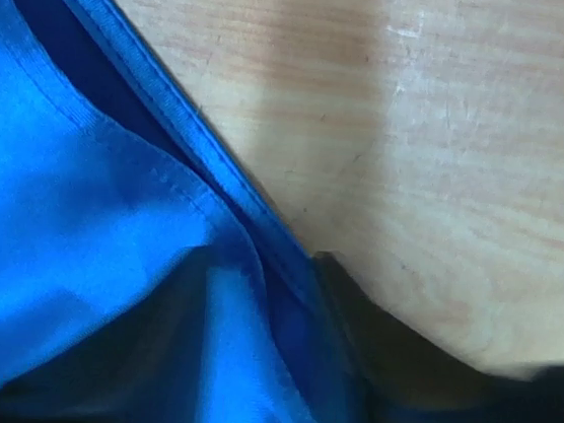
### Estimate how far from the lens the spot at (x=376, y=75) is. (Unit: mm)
About 140 millimetres.

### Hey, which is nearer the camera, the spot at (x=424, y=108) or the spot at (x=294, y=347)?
The spot at (x=424, y=108).

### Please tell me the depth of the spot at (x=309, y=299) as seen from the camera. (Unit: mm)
About 159 millimetres.

